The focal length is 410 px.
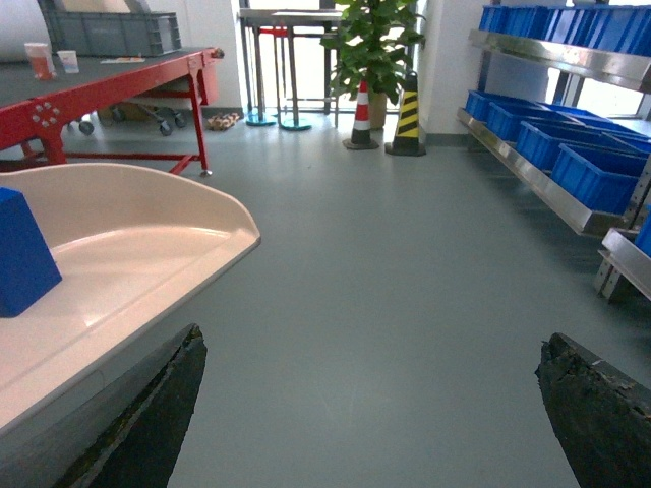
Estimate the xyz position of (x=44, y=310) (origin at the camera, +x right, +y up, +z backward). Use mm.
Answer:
(-180, -37, -251)

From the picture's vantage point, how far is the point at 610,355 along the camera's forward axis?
1439 millimetres

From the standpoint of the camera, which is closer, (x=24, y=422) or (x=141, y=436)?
(x=141, y=436)

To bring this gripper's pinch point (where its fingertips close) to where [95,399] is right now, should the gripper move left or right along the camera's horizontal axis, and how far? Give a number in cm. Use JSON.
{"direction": "left", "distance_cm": 5.2}

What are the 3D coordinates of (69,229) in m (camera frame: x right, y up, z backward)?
(-0.201, 0.017, -0.308)

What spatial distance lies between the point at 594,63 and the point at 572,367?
6.345 feet

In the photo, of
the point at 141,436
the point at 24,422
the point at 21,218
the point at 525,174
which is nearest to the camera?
the point at 141,436

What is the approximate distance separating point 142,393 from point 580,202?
1943mm

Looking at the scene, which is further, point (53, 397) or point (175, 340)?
point (53, 397)

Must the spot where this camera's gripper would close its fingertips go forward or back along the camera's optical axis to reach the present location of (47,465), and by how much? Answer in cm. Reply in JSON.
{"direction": "back", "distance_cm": 4.3}

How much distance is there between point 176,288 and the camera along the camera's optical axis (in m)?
0.26

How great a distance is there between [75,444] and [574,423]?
0.300ft

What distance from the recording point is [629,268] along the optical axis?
1393mm

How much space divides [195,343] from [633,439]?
0.09m

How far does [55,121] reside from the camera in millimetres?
1362

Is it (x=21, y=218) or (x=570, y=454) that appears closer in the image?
(x=570, y=454)

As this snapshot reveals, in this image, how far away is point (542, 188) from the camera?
6.413 ft

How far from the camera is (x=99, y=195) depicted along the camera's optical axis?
317 mm

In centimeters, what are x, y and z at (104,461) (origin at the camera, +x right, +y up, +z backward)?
(-3.6, -3.3, -6.3)

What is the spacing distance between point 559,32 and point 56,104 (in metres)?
2.14

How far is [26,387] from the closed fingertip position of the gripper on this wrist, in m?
0.18

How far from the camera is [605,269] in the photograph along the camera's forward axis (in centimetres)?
172.2

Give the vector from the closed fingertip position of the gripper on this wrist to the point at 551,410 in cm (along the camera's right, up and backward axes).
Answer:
(4.0, -1.3, 1.1)

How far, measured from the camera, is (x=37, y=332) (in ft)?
0.77

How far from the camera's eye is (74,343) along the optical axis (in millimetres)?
214

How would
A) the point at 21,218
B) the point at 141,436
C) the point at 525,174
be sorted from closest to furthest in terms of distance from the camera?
the point at 141,436, the point at 21,218, the point at 525,174

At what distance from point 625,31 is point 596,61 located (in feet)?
0.40
